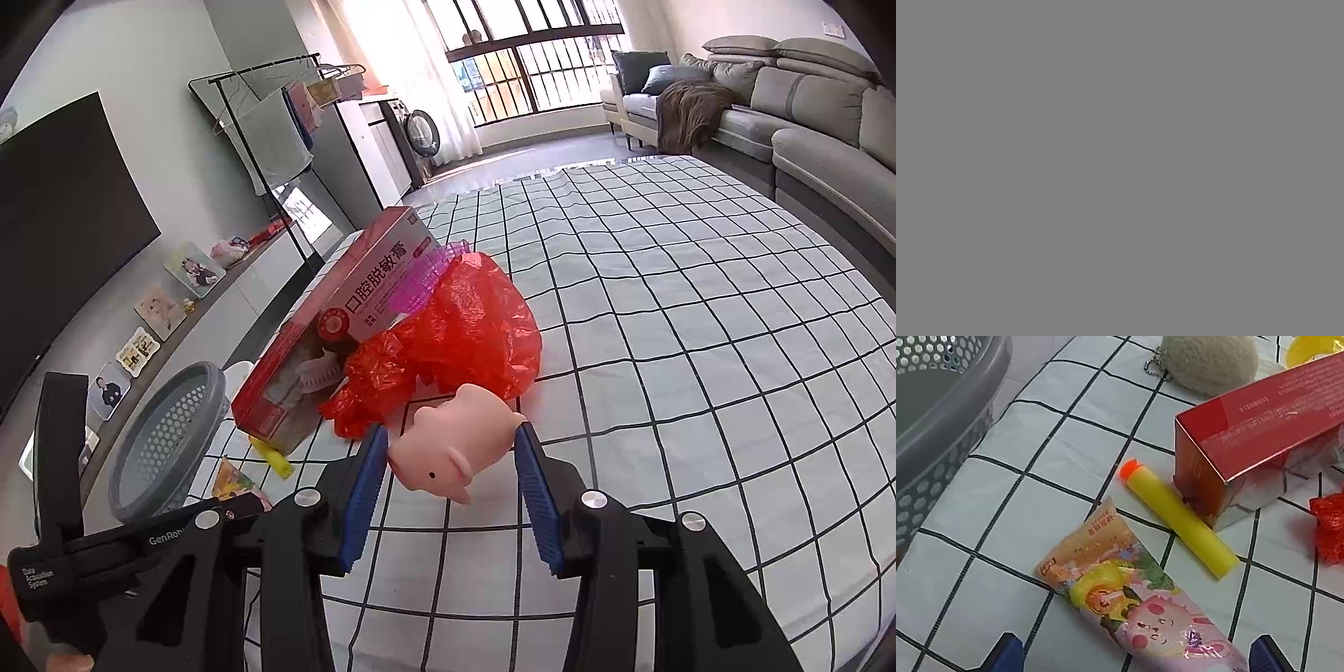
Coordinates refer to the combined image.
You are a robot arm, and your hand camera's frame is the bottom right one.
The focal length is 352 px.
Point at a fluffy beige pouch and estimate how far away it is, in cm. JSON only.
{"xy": [1208, 353], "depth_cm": 18.5}
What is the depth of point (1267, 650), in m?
0.101
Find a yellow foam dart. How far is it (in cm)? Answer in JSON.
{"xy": [1177, 518], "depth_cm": 15.7}
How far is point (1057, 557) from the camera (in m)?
0.133
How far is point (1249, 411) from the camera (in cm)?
12.8
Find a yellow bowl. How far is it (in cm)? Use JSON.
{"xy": [1320, 344], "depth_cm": 19.1}
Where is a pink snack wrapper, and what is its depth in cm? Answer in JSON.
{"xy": [1142, 627], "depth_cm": 12.0}
